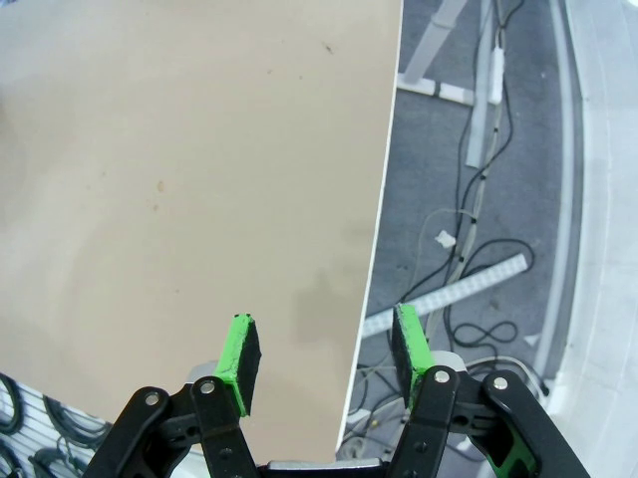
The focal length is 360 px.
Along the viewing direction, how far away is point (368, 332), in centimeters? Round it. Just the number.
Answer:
122
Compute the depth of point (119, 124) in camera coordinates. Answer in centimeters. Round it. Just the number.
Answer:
35
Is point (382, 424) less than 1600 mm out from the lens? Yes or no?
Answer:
Yes.
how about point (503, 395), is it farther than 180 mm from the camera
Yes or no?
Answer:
No.
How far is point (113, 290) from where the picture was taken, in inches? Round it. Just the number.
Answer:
14
